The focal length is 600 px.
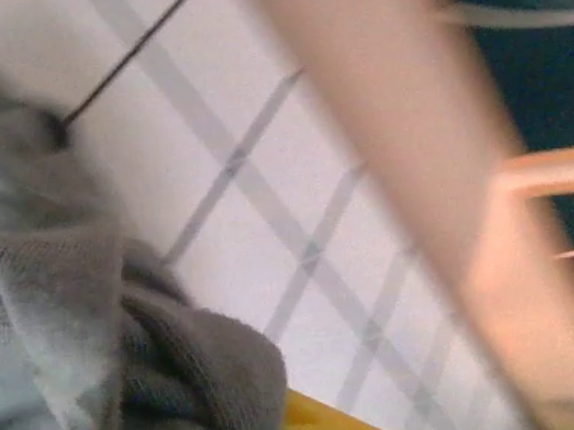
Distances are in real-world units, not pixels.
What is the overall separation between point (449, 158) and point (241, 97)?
0.181m

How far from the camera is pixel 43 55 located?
0.300 m

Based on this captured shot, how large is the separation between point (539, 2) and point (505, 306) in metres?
0.328

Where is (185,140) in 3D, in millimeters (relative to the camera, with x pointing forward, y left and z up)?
(369, 64, 47)

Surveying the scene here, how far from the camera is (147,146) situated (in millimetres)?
347

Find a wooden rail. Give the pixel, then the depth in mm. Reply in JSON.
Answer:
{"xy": [377, 137], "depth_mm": 498}

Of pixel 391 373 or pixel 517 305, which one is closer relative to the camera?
pixel 391 373

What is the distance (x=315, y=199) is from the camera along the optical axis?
461mm

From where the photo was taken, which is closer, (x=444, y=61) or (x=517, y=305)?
(x=444, y=61)

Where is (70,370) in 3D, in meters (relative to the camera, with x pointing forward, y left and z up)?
(0.074, 0.027, -0.020)

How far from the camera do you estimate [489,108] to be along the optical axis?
17.36 inches

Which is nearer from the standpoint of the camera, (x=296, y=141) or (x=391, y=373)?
(x=296, y=141)

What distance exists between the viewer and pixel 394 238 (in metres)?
0.540

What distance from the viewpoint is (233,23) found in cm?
40.9

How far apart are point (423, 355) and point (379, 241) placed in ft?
0.395

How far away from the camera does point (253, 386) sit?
0.080 m

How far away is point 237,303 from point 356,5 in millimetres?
219

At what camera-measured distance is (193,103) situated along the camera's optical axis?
14.81 inches
